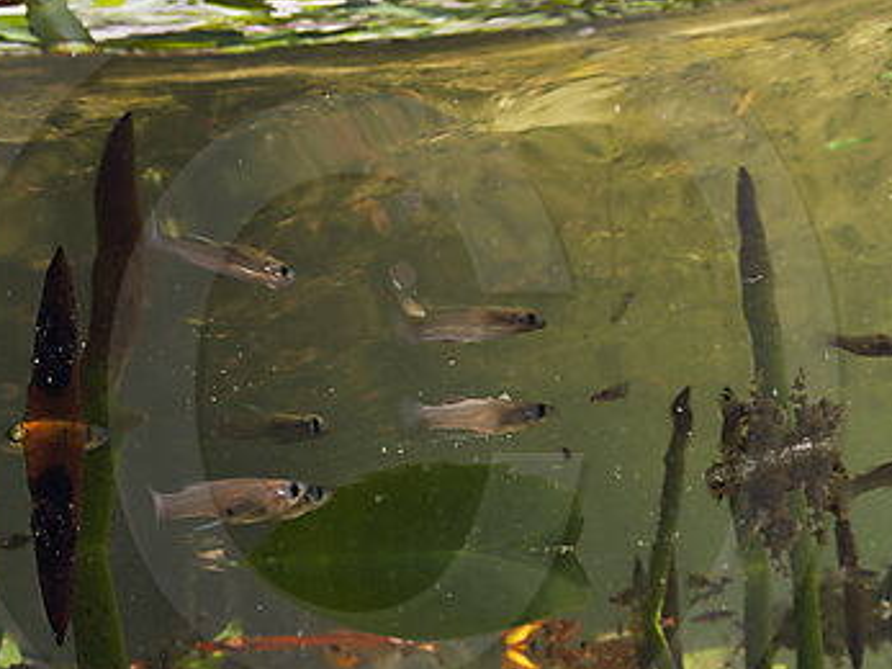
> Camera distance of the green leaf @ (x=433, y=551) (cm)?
53.2 centimetres
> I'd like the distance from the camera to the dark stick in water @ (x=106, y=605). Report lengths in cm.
50.6 centimetres
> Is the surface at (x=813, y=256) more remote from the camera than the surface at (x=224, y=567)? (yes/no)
Yes
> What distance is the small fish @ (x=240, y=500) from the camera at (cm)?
52.8 centimetres
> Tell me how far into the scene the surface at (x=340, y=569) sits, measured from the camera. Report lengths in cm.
52.9 centimetres
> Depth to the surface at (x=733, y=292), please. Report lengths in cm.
60.3 centimetres
